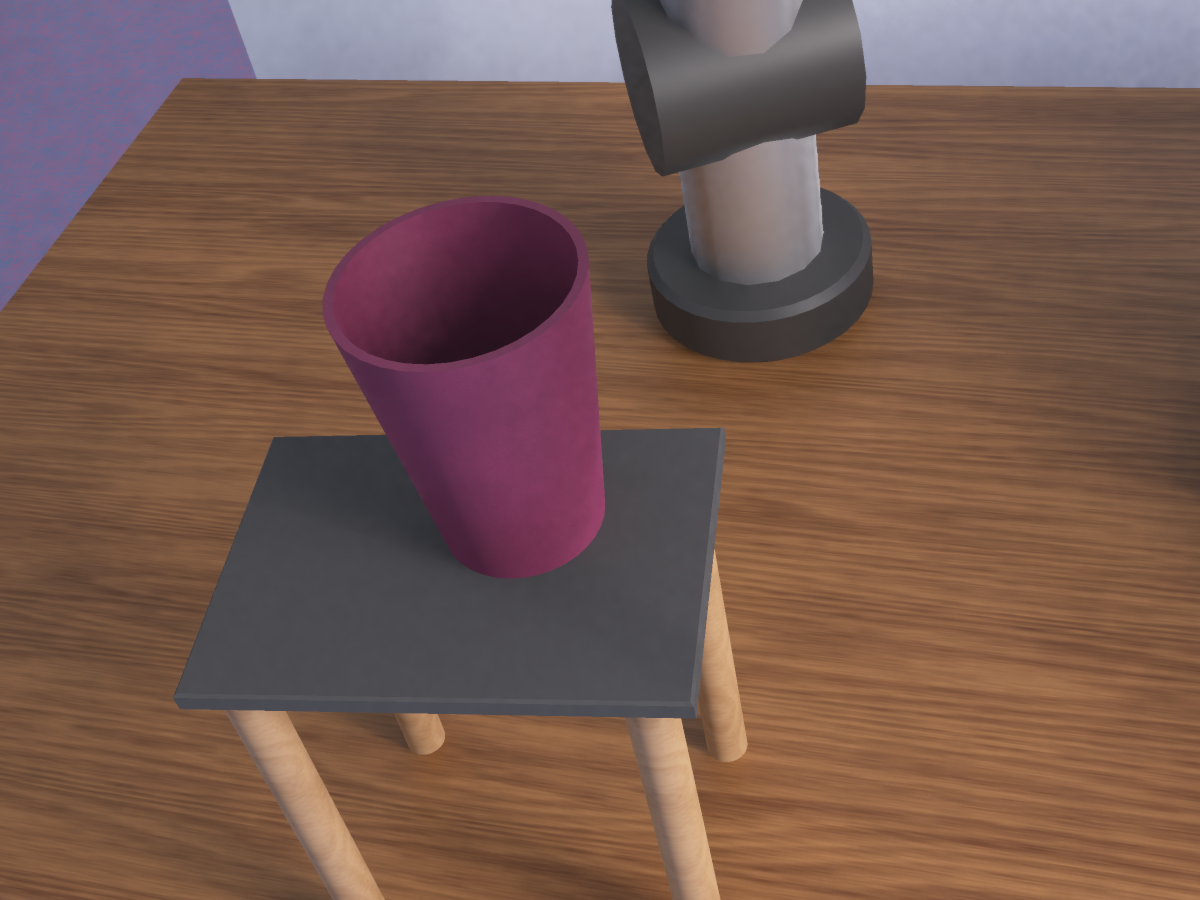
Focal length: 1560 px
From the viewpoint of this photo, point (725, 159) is 73.9 cm away.
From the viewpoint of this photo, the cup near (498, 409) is 42.9 cm away.
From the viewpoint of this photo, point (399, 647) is 48.0 cm away.
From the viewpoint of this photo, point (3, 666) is 73.9 cm away.
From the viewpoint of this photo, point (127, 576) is 76.8 cm away.
